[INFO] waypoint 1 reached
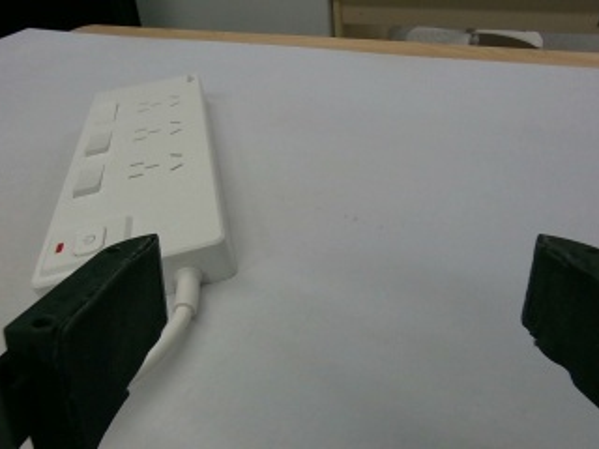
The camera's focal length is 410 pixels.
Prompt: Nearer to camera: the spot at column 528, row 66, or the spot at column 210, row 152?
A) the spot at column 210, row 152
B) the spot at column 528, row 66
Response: A

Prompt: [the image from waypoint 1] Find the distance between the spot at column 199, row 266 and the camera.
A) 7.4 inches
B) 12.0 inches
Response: A

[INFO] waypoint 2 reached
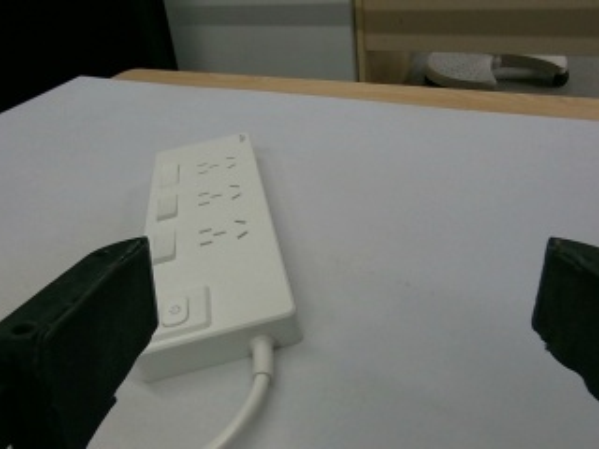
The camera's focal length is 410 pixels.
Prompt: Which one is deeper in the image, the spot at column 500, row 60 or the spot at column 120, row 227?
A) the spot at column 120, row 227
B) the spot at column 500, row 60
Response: B

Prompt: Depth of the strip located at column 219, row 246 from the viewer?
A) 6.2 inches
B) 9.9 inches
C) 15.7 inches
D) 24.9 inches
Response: B

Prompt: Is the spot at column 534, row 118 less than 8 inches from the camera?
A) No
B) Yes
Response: A

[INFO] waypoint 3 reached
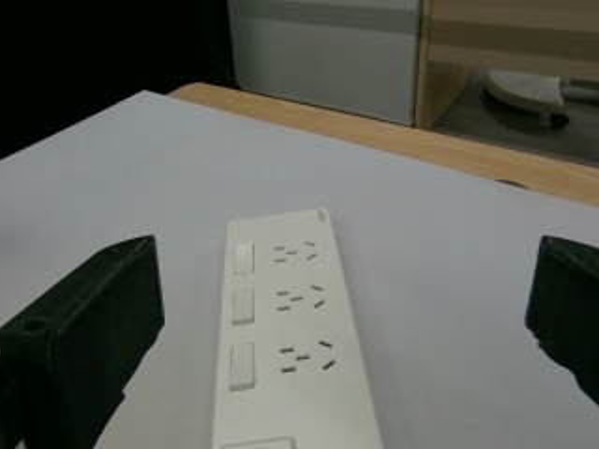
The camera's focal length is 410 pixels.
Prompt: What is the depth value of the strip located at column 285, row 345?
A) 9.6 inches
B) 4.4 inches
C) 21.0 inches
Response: A

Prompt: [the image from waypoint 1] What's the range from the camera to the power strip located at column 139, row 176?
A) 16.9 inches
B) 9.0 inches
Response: B

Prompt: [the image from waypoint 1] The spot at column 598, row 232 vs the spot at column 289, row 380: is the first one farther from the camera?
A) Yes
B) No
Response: A

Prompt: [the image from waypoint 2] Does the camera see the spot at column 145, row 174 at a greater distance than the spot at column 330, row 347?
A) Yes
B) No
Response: A

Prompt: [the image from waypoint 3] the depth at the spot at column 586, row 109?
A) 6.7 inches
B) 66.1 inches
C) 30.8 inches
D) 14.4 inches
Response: B

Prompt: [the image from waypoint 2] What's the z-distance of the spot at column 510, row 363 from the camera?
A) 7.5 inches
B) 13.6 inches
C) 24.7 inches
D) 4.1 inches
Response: A

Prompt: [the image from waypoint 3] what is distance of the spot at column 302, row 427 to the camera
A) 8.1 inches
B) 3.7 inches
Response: A

